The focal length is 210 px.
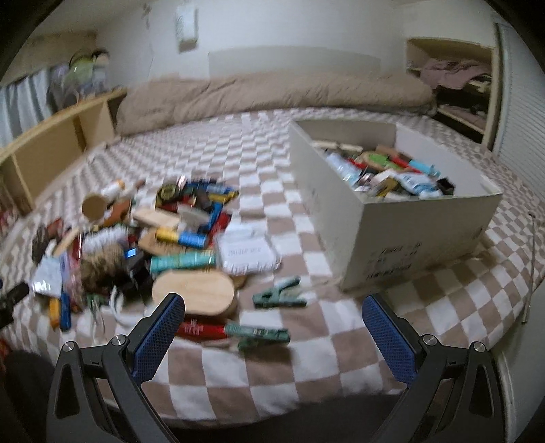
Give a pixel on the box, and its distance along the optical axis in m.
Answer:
(402, 232), 0.164 m

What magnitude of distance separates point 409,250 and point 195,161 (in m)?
0.54

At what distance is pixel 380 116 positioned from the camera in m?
0.84

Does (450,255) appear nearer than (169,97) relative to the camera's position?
Yes

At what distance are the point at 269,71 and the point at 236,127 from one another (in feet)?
1.99

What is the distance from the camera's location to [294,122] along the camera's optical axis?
1.209 ft

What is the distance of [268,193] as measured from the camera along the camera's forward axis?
36.8 cm

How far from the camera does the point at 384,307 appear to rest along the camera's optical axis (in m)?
0.09

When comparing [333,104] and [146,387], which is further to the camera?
[333,104]

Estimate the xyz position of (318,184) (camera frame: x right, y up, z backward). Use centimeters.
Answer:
(5.3, 5.9, -24.0)

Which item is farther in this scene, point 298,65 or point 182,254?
point 298,65

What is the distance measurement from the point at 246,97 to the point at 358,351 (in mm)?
1111

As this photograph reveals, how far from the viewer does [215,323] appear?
183 mm

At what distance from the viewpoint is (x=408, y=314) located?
174 mm

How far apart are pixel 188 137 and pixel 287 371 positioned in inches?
32.45

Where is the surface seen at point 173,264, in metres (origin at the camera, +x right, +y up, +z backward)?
(-0.117, -0.035, -0.224)

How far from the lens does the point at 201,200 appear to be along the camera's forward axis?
345 millimetres

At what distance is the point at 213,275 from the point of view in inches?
7.95
